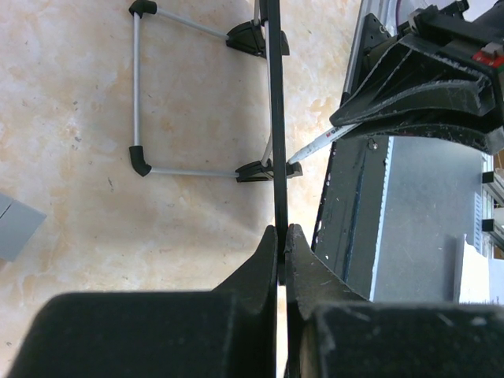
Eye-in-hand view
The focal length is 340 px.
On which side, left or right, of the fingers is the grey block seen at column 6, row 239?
Left
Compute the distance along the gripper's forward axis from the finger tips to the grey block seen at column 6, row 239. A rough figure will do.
About 0.02 metres
